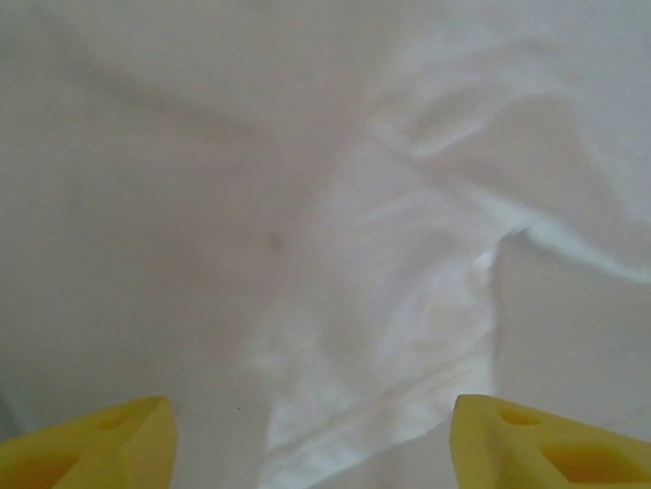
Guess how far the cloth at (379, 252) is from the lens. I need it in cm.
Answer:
It's roughly 17.8 cm from the lens.
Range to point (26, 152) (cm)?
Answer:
I'd say 12.5 cm.
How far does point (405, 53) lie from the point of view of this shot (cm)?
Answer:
Close to 18.2 cm.
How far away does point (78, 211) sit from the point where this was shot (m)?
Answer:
Looks like 0.131 m.
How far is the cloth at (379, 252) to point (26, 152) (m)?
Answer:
About 0.116 m apart.
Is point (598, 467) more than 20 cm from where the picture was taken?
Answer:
no
